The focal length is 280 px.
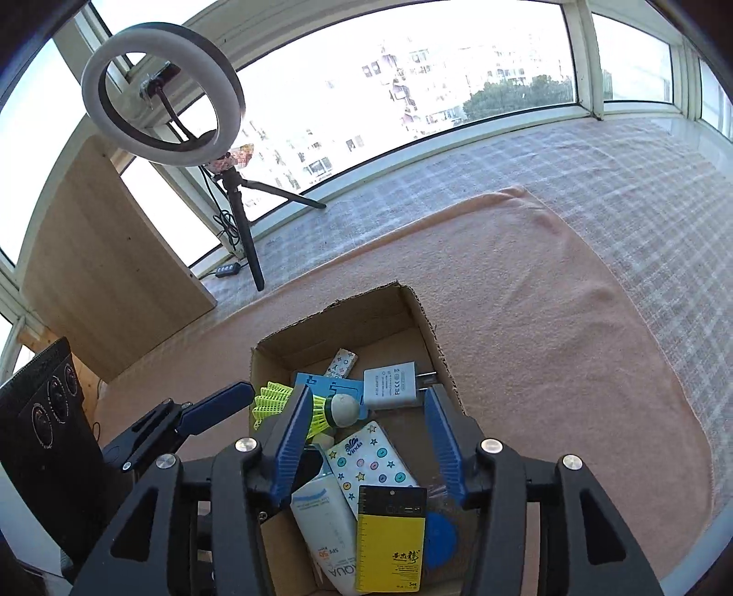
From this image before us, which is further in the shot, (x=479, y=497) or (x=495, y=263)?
(x=495, y=263)

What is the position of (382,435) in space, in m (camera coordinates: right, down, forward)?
(0.012, 0.093, 0.212)

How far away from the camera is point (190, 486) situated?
0.060 meters

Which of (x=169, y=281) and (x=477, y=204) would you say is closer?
(x=477, y=204)

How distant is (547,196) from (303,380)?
15.55 inches

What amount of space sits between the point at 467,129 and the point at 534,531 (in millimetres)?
633

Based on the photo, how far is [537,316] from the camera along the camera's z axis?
23.9 centimetres

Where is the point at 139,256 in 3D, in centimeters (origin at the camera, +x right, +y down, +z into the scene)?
(-39.9, -10.7, 36.6)

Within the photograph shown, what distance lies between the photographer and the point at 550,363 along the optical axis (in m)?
0.212

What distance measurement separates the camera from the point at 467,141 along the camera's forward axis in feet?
1.468

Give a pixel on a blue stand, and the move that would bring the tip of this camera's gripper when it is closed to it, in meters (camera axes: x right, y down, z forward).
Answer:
(320,384), offset (-0.046, 0.027, 0.134)

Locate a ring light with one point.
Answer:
(162, 91)

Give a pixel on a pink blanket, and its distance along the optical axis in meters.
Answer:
[540, 321], 0.235 meters

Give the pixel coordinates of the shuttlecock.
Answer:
[320,408]

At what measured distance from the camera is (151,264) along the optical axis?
1.252 feet

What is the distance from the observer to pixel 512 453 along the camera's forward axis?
0.070 metres

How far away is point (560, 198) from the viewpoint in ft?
0.995

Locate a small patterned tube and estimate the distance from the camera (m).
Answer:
(341,362), 0.276 m

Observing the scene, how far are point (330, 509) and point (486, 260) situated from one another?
290 millimetres

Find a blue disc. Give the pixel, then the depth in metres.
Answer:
(439,533), 0.158 metres

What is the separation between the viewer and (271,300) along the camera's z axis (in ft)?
1.315

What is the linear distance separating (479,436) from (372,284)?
0.272 meters

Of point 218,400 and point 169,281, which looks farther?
point 169,281
